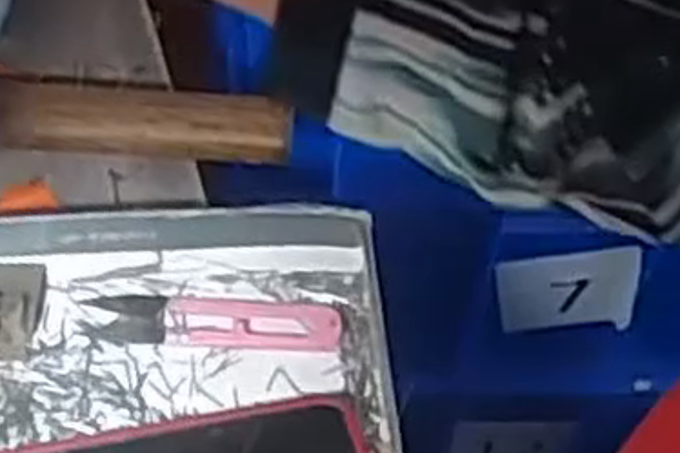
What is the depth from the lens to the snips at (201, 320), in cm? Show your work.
Opposite edges: (92, 318), (343, 326)
Actual size across the line of sight ~ 10.0 cm
Size in pixels = sqrt((343 - 92)**2 + (326 - 318)**2) = 251 px
Focal length ~ 1240 px
Depth = focal length * actual size / size in pixels = 1240 * 10.0 / 251 = 49.4 cm
